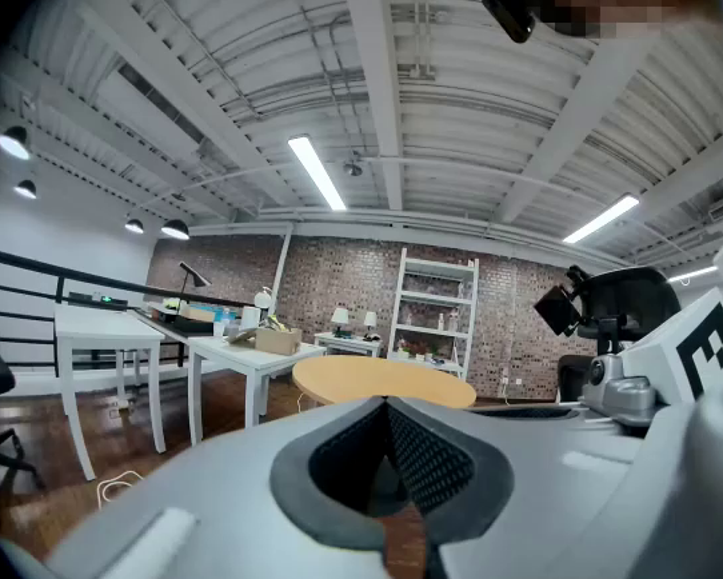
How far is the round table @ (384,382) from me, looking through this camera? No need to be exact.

1.0 m

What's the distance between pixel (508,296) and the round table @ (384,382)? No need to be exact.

2.7 m

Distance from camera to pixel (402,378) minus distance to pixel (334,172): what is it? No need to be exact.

-1.5 m

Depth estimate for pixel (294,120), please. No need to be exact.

1.7 m

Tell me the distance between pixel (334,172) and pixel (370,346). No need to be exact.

2.3 m

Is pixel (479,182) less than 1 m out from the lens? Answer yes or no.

No

